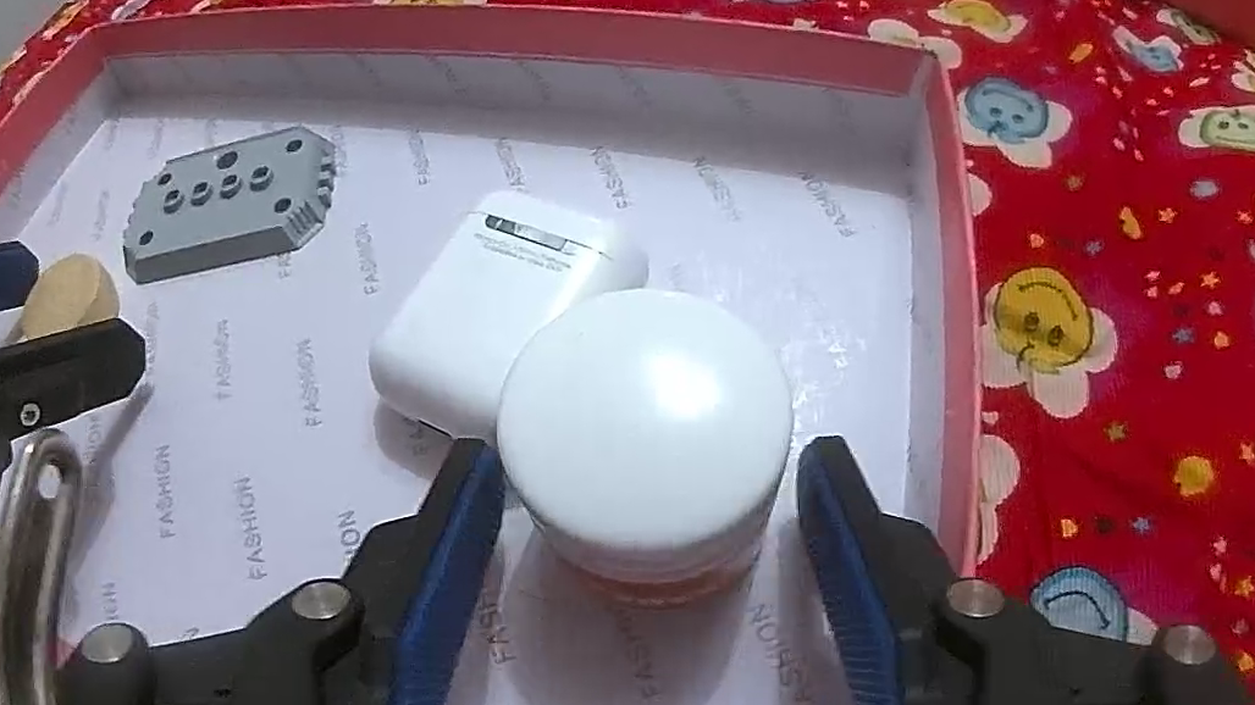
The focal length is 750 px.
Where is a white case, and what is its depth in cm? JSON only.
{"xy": [498, 301], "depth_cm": 13.8}
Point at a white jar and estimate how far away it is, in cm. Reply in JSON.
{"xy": [645, 421], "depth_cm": 9.8}
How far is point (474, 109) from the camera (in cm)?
20.1
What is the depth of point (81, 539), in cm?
12.7
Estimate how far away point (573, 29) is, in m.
0.182
